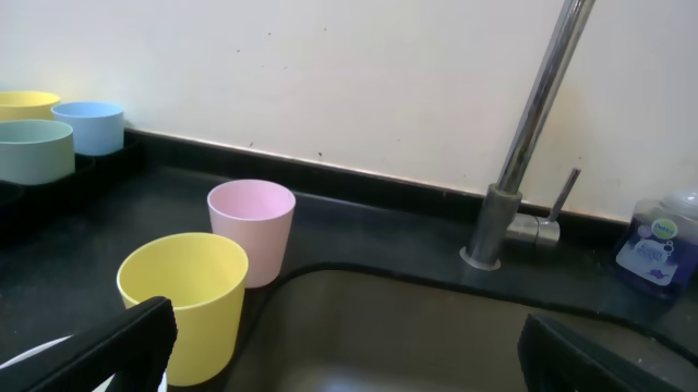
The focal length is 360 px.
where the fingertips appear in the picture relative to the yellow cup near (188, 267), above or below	Below.
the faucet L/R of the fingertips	Right.
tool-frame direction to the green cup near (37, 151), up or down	Down.
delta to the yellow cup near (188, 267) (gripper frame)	121 millimeters left, 93 millimeters down, 136 millimeters forward.
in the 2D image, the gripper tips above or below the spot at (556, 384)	Above.
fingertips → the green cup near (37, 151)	407 millimeters.
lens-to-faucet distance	394 millimeters.
